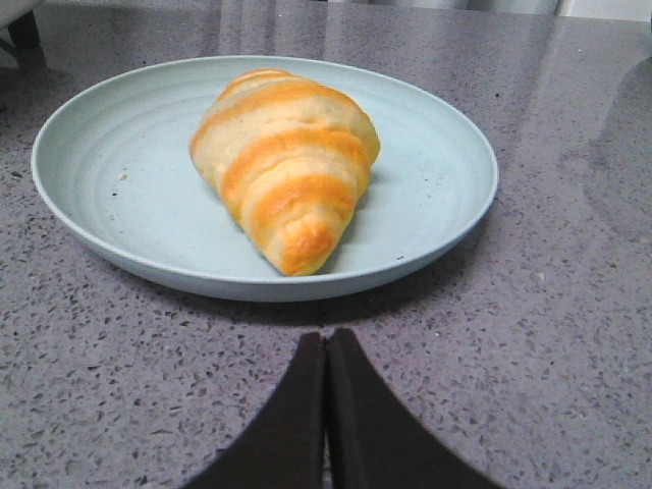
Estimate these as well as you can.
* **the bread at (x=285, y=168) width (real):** 8.0 cm
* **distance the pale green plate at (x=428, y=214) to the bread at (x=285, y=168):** 7.6 cm
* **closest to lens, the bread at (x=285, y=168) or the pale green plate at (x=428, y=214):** The bread
